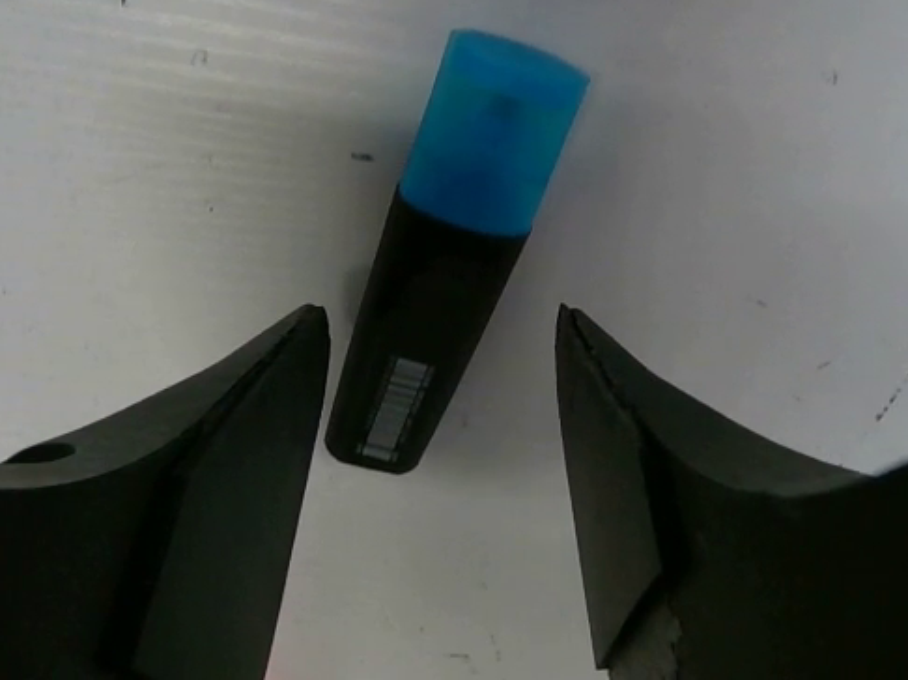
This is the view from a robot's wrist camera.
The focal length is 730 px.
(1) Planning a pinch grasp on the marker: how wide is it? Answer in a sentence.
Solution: To grasp the marker, the gripper must open about 2.6 centimeters.
